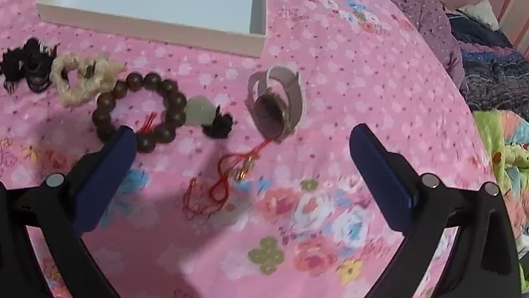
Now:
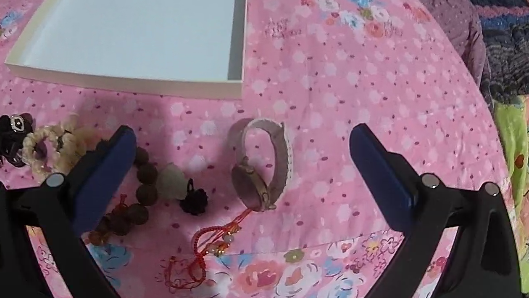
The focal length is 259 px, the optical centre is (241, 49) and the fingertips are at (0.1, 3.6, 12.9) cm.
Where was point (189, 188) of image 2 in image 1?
[217, 113]
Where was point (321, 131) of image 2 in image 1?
[326, 87]
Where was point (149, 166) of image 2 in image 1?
[177, 95]
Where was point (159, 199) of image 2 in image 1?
[185, 122]
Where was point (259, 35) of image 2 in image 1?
[274, 17]
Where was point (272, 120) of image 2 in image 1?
[288, 68]
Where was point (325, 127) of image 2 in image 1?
[329, 84]
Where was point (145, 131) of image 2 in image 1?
[174, 72]
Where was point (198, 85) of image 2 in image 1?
[226, 35]
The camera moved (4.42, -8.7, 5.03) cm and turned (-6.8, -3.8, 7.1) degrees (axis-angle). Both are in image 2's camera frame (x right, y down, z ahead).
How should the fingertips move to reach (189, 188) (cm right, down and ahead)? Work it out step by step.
Same point in image 1: (217, 113)
Lens distortion: too large to triangulate
Depth by eye ≈ 20.2 cm
Right of the camera ≈ -4.5 cm
Down from the camera ≈ 12.2 cm
From the fingertips = (right, down, depth) - fingertips = (-4.5, 12.2, 20.2) - (0.1, 3.6, 12.9) = (-4.6, 8.6, 7.3) cm
Between the fingers? no
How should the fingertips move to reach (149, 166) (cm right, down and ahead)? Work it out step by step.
Same point in image 1: (177, 95)
Lens distortion: too large to triangulate
Depth by eye ≈ 21.0 cm
Right of the camera ≈ -8.4 cm
Down from the camera ≈ 10.7 cm
From the fingertips = (right, down, depth) - fingertips = (-8.4, 10.7, 21.0) - (0.1, 3.6, 12.9) = (-8.5, 7.1, 8.1) cm
Between the fingers? no
